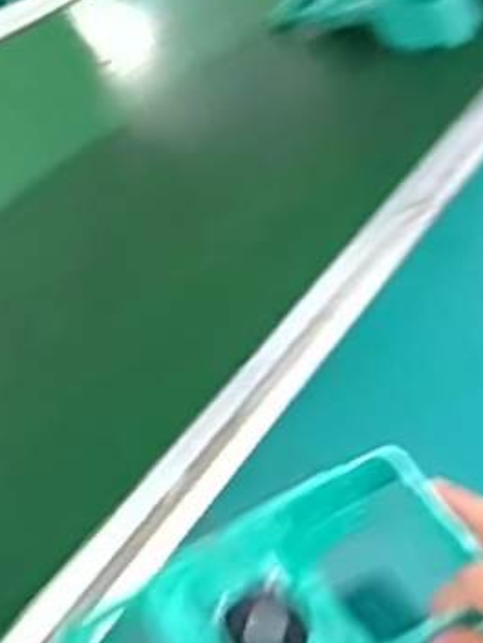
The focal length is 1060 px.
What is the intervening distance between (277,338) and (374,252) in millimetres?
117

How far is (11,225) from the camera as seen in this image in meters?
0.705

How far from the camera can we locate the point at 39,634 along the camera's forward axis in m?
0.506

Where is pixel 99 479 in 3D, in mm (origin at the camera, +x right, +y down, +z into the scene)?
(-95, 105, 718)

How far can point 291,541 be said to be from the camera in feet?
1.580

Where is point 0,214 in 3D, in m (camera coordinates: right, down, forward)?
(-0.160, -0.071, 0.703)

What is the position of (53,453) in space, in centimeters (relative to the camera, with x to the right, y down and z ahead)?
(-12.3, 8.6, 70.3)

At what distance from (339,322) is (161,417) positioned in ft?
0.482

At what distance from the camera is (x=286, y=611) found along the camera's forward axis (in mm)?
448

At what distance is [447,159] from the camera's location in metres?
0.844

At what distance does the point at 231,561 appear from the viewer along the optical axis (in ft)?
1.518

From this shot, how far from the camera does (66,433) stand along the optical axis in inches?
27.98

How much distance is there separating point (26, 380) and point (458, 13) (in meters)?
0.541

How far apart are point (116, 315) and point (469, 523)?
0.348 metres

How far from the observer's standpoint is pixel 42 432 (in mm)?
702

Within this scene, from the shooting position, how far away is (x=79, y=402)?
71.9cm

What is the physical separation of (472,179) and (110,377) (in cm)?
30.8

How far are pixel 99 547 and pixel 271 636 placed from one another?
0.439 ft
